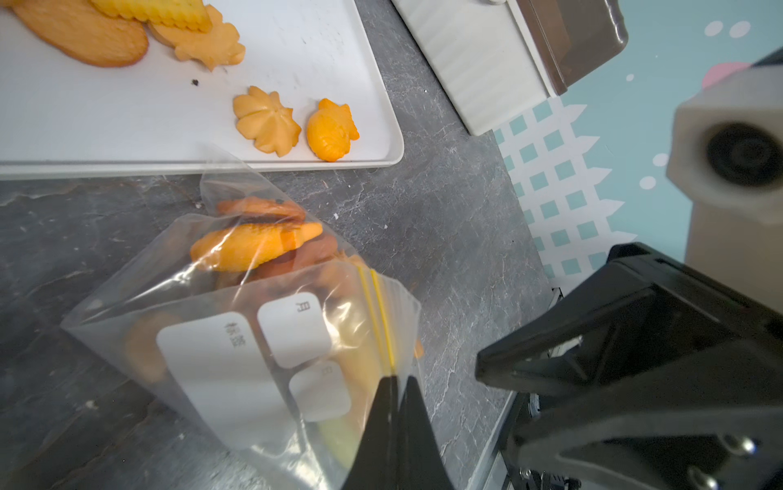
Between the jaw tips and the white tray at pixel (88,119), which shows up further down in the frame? The jaw tips.
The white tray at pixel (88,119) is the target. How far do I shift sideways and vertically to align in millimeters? Left: 135 mm / up: 77 mm.
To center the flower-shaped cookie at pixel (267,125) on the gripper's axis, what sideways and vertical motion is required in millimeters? Left: 81 mm / up: 69 mm.
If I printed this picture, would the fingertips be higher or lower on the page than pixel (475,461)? Higher.
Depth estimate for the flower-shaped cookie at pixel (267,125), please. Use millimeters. Approx. 175 mm.
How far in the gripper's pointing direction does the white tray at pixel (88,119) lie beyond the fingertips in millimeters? Approx. 67 mm.
